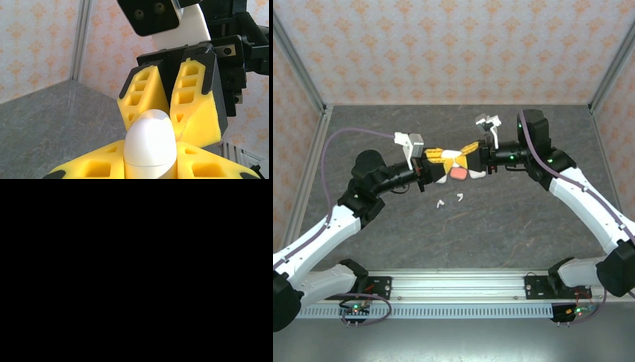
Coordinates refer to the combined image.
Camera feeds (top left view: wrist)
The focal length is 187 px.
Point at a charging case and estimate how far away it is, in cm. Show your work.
Location: (150, 153)
Endpoints: (124, 152), (177, 152)
Size in pixels = 177 - 124 = 53 px
Physical size: about 2.1 cm
Distance from the camera = focal length * physical size / size in pixels = 187 * 2.1 / 53 = 7.4 cm
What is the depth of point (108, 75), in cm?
84.8
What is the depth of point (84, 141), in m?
0.539
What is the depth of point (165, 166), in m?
0.068
